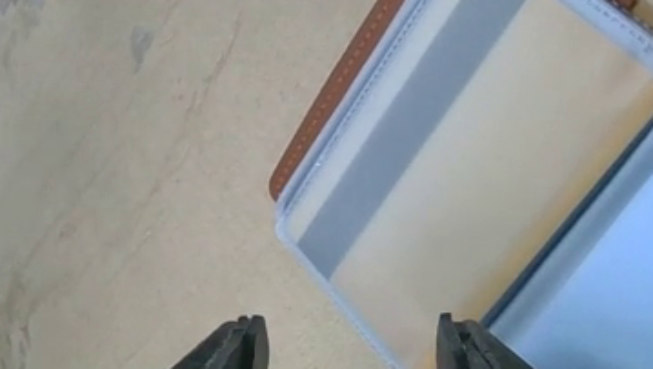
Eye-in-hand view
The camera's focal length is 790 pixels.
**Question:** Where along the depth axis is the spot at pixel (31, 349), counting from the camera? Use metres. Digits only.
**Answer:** 0.350

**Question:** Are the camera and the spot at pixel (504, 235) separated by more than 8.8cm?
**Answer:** Yes

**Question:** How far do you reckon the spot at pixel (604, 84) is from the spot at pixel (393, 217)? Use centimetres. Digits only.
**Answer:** 5.8

